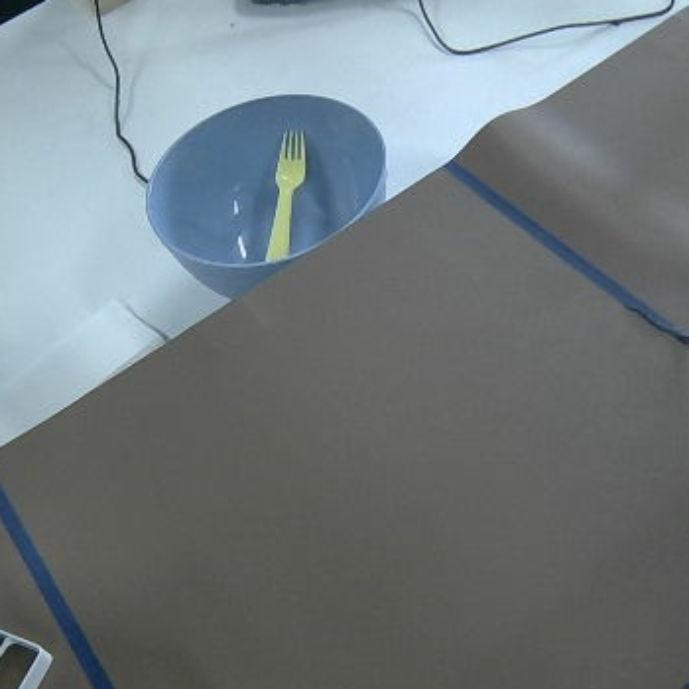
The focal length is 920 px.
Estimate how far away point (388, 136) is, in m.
0.87
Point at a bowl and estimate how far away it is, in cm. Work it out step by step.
Location: (213, 184)
Endpoints: (165, 243), (364, 117)
Size in the image = √((364 - 165)² + (243 - 117)²) = 236 px
True size ≈ 19.5 cm
Distance from the camera = focal length · true size / size in the image = 920 · 19.5 / 236 = 76.0 cm
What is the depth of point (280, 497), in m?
0.56
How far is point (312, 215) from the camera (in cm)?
78.5
